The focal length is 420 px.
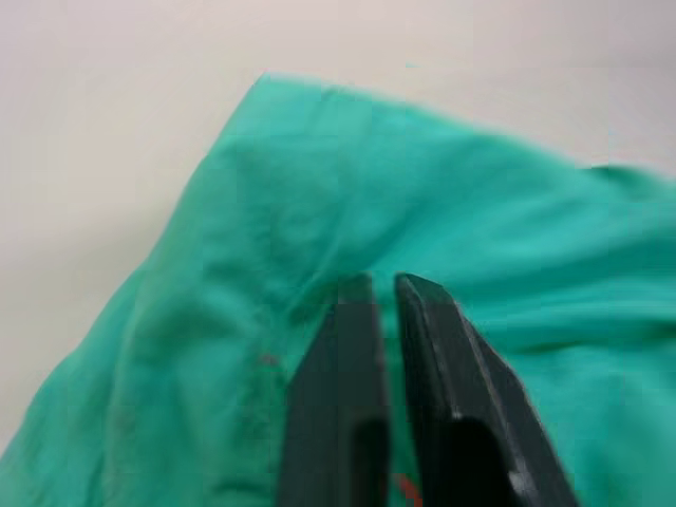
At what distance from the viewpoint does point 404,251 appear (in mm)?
106

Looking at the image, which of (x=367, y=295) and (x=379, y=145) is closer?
(x=367, y=295)

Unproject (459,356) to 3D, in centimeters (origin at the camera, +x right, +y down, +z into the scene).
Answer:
(2.0, 1.7, 6.7)

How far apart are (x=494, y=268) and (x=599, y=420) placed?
0.041m

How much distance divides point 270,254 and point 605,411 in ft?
0.276

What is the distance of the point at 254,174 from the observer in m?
0.102

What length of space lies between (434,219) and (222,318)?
0.060 metres

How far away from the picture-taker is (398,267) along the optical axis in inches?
4.08

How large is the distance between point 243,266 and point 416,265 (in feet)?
0.139

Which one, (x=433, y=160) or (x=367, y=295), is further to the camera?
(x=433, y=160)

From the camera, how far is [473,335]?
0.239ft

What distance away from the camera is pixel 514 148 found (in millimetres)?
121

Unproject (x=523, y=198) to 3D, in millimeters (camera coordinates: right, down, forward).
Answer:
(52, -15, 117)

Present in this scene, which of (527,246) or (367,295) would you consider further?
(527,246)

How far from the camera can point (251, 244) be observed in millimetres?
96

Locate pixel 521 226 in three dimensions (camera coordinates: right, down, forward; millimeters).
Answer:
(50, -7, 114)

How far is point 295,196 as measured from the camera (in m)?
0.102

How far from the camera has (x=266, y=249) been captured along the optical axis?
0.318 ft

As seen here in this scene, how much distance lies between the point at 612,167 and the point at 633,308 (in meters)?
0.051

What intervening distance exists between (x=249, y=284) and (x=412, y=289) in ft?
0.119

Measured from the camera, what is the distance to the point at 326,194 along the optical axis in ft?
0.340
